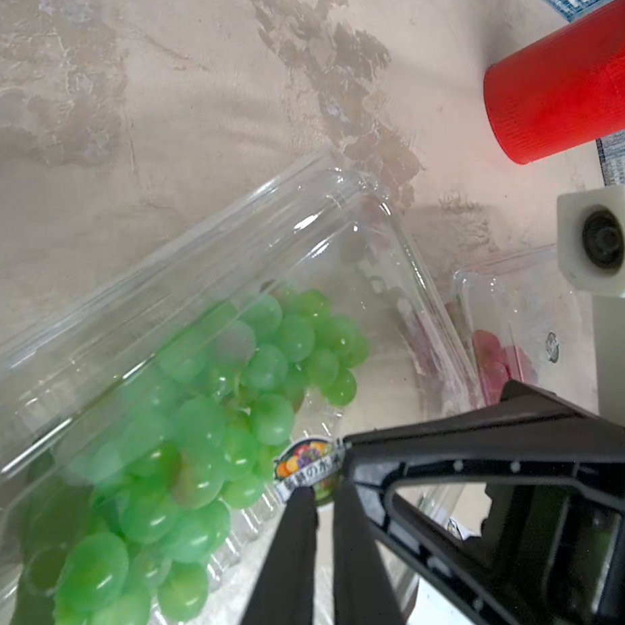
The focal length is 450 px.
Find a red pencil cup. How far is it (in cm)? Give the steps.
Pixel: (601, 76)
Opposite edges: (566, 26), (605, 135)
Size in the image = sqrt((605 - 566)**2 + (135 - 26)**2) = 116 px
Physical size ~ 9.9 cm
Depth = focal length * physical size / size in the image = 450 * 9.9 / 116 = 38.4 cm
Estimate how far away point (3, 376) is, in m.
0.165
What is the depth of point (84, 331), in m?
0.185
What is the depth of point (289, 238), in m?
0.262
